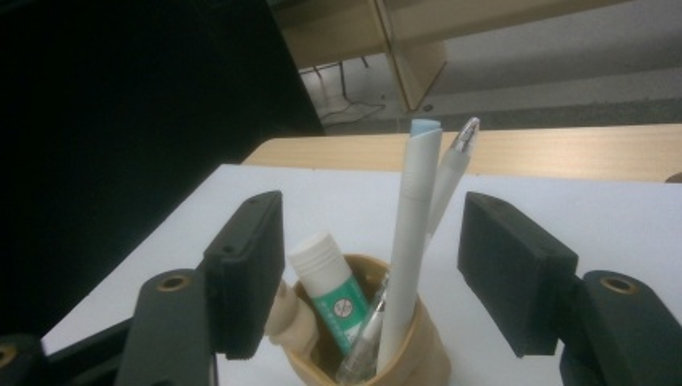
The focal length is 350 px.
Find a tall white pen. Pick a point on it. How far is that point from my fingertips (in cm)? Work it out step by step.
Where the fingertips would meet: pixel (368, 213), depth ~ 11.2 cm
Tall white pen: pixel (422, 148), depth ~ 12.5 cm
Forward = object depth - fingertip depth = 12.5 - 11.2 = 1.3 cm
Right of the fingertips ~ 2.0 cm
Down from the fingertips ~ -2.2 cm
Straight-line distance = sqrt(forward**2 + right**2 + down**2) = sqrt(1.3**2 + 2.0**2 + (-2.2)**2) = 3.2 cm
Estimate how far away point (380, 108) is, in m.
1.939
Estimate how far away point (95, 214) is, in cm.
98.9
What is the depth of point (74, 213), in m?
0.954
